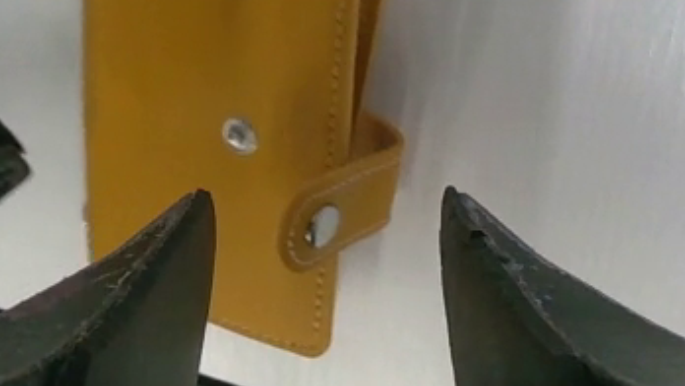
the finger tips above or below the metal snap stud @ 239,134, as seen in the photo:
below
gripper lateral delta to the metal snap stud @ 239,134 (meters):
0.02 left
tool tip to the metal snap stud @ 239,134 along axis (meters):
0.03
